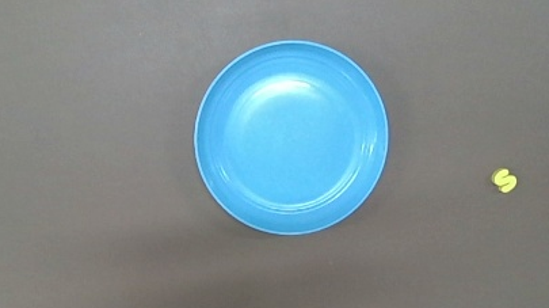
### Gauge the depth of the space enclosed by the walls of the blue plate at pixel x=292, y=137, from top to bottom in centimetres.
2.1

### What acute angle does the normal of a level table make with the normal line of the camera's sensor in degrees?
6

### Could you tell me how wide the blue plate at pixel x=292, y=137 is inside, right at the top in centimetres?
18.7

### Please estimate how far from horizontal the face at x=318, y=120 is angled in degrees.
2

